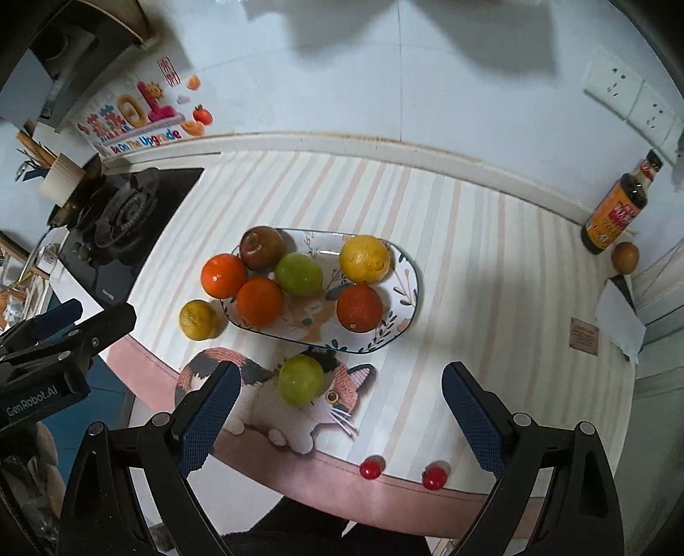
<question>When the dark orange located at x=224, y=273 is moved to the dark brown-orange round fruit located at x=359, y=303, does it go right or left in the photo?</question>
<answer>right</answer>
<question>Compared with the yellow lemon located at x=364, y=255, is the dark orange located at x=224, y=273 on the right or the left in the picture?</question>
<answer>left</answer>
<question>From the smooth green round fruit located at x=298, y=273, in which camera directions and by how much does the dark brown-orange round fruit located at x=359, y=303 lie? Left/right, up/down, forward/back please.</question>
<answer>7.3 centimetres right, 3.6 centimetres down and 2.7 centimetres back</answer>
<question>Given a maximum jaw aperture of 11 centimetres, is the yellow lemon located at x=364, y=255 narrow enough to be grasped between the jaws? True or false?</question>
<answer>true</answer>
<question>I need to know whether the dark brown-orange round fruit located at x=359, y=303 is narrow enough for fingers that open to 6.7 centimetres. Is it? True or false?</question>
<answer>true</answer>
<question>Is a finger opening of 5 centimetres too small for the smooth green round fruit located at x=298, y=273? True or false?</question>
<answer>true</answer>
